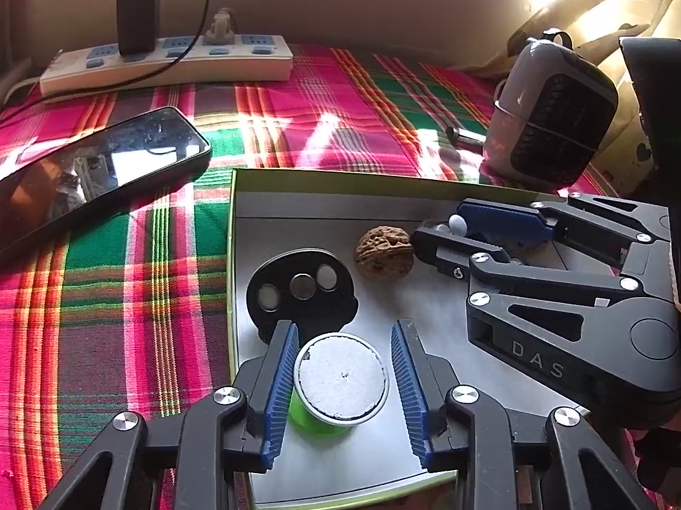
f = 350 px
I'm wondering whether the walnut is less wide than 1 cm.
No.
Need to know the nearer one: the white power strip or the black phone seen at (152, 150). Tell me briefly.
The black phone, it seems.
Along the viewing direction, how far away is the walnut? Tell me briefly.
Maybe 16.7 cm.
